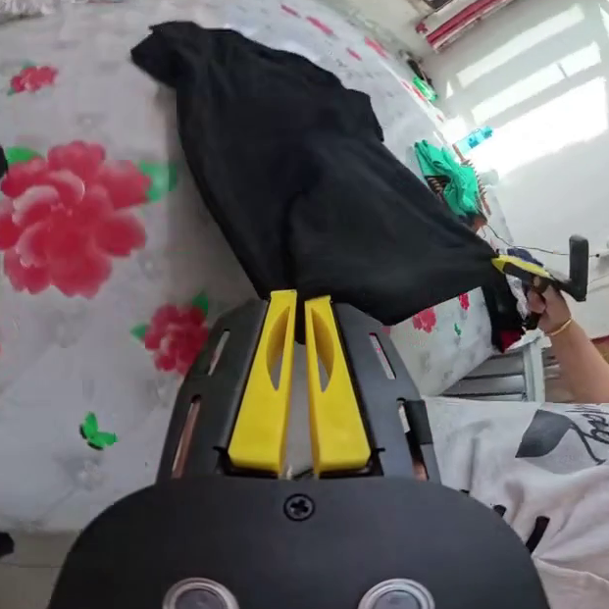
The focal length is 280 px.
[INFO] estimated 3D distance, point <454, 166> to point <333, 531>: 115.8 cm.
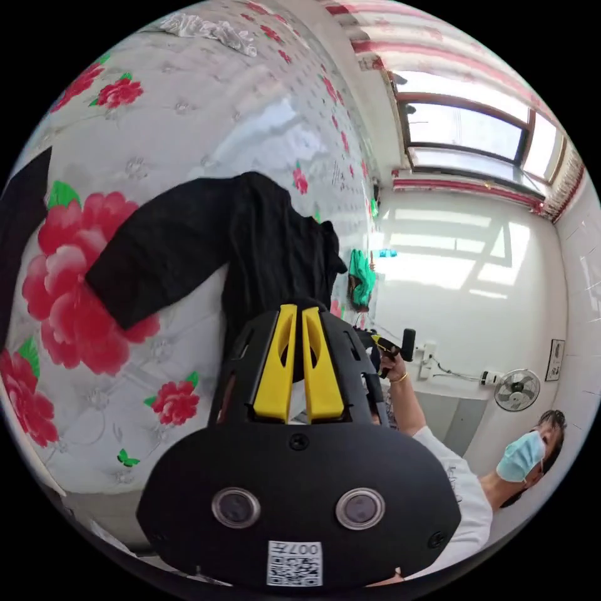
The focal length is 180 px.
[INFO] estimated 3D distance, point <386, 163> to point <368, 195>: 57.6 cm.
